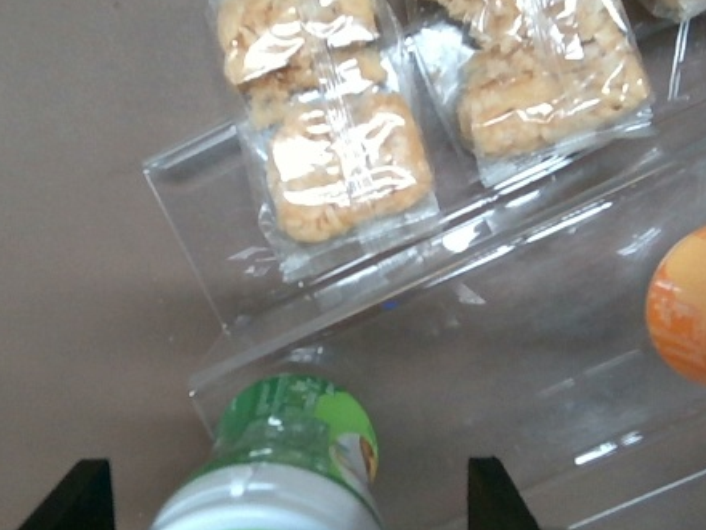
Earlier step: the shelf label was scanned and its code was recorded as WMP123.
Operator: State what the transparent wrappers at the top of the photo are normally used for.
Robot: They are used to keep food fresh and protected until it is eaten.
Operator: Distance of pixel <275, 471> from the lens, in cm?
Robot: Maybe 12.5 centimetres.
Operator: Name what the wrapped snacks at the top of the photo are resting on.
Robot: A clear plastic stand
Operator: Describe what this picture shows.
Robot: Light brown snacks in clear wrappers sit on a transparent plastic stand, with a green container with a whitish lid between dark gripper fingers at the bottom and a round orange item at the right edge.
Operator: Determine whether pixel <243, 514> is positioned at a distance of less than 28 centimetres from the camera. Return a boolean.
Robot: True
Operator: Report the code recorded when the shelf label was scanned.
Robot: The recorded shelf label code was WMP123.
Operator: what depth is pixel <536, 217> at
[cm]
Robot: About 26.5 centimetres from the camera.
